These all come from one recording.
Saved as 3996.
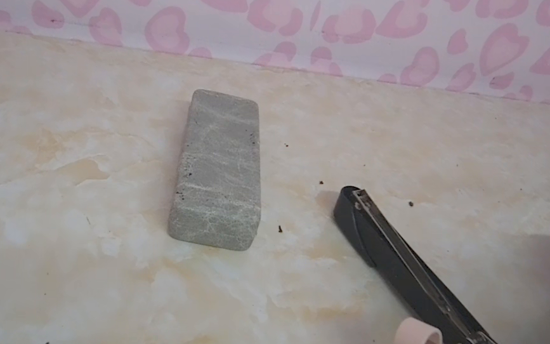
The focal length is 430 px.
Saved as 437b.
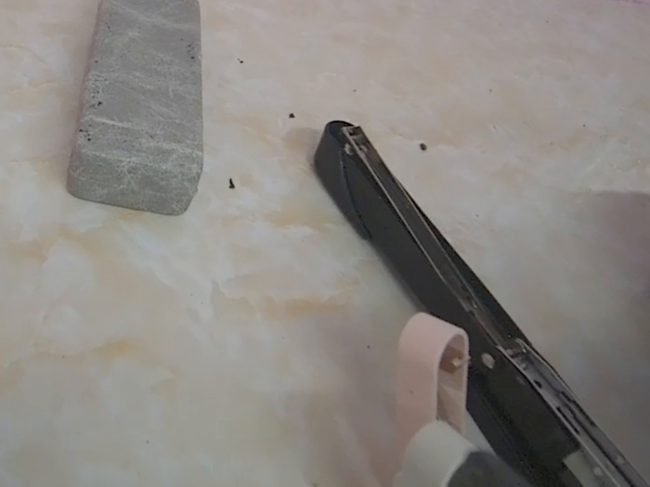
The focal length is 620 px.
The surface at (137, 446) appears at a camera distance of 24.7 centimetres.
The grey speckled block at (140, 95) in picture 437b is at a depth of 31.5 centimetres.
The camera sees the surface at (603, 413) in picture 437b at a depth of 36.0 centimetres.
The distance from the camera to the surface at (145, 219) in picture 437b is 31.2 centimetres.
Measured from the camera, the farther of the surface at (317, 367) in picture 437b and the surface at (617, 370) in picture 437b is the surface at (617, 370) in picture 437b.
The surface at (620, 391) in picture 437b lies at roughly 37.5 centimetres from the camera.
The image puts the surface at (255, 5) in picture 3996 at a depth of 55.9 centimetres.
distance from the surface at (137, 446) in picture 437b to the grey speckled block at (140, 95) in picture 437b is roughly 16.3 centimetres
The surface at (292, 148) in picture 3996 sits 44.7 centimetres from the camera.
